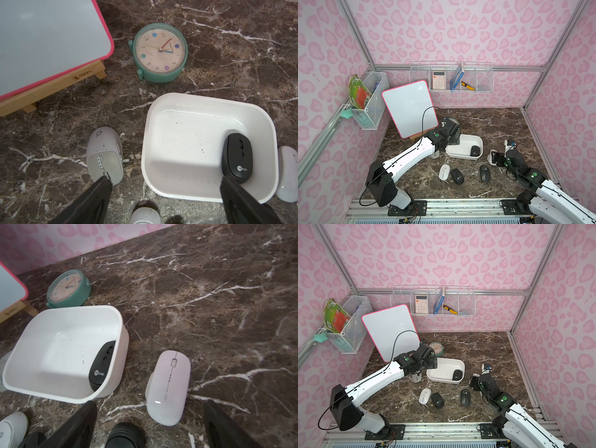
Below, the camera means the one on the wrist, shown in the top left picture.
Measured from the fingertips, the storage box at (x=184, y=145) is 188 mm away.
